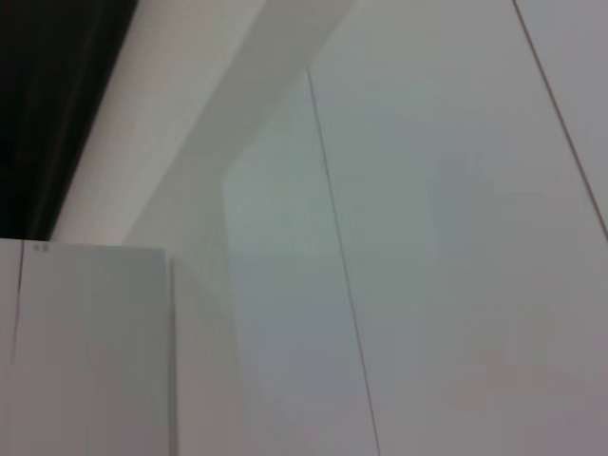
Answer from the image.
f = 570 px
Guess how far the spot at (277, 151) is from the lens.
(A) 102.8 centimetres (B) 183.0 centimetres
A
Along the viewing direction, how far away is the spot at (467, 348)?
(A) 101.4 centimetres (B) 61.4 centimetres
B
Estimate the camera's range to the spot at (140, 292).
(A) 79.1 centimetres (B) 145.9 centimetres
B
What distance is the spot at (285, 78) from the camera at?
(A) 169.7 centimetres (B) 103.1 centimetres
B
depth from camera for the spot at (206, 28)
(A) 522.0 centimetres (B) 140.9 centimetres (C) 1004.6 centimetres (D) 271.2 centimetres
B
